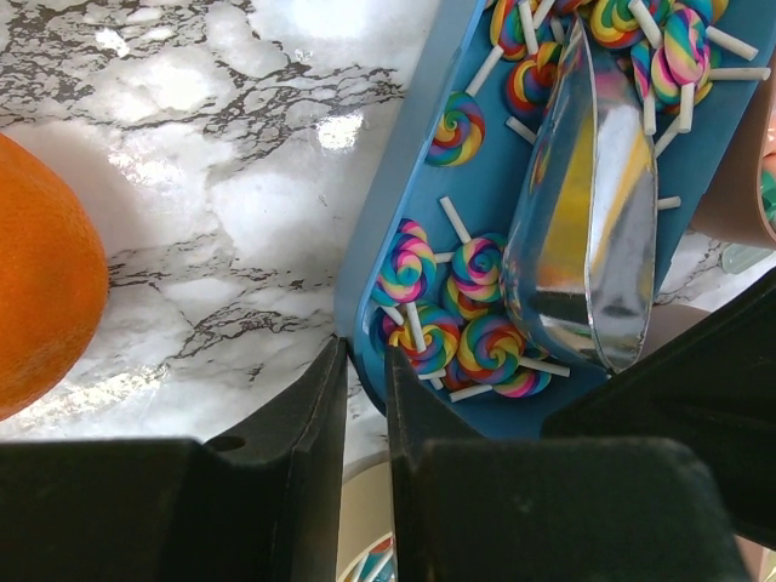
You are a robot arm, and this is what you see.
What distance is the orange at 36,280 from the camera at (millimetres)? I'd say 97 millimetres.
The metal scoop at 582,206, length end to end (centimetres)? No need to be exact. Maybe 9 centimetres.
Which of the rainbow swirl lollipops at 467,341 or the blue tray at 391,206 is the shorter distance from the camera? The blue tray.
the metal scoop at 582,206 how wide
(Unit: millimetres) Probably around 41 millimetres.
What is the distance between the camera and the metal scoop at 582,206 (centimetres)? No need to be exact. Maybe 13 centimetres.
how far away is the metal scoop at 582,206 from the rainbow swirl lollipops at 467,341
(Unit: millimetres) It's about 61 millimetres.
